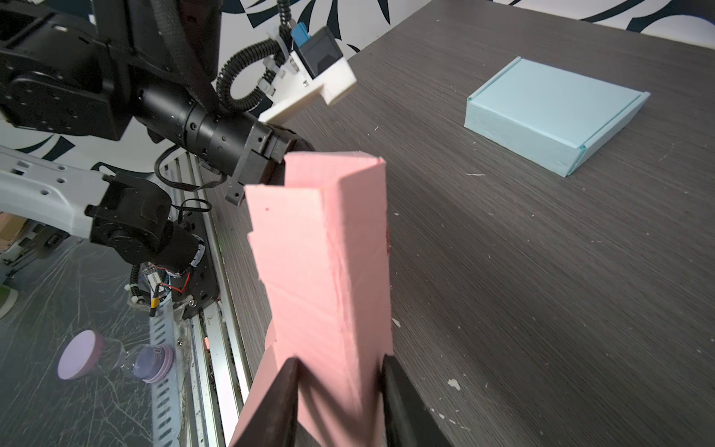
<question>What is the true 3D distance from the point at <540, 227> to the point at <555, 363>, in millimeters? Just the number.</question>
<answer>131</answer>
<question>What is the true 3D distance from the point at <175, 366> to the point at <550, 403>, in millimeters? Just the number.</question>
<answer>417</answer>
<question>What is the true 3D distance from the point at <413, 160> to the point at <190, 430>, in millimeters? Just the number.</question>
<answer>433</answer>
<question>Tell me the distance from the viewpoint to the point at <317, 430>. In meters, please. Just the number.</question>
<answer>0.093</answer>
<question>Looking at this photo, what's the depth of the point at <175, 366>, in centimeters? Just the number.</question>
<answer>33.3</answer>
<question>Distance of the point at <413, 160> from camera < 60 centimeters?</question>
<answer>yes</answer>
